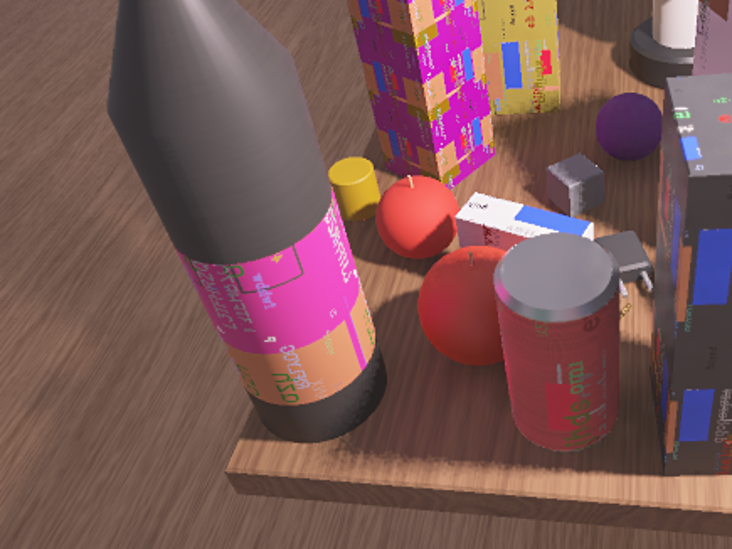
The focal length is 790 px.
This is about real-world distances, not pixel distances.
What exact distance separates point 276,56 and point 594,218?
1.068 feet

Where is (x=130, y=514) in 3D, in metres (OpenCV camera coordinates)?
(-0.457, 0.473, 1.662)

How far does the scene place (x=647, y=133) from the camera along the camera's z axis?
607mm

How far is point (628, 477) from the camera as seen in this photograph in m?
0.441

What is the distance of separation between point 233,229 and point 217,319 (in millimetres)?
75

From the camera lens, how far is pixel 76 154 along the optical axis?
2.740 metres

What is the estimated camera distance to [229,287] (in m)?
0.418

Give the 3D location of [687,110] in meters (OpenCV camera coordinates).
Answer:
(0.137, -0.070, 0.322)

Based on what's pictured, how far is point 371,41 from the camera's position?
0.608 meters

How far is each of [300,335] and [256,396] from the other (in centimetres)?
6.9

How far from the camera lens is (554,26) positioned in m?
0.660

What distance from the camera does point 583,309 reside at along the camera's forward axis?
0.380 meters

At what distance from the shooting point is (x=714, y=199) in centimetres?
29.7
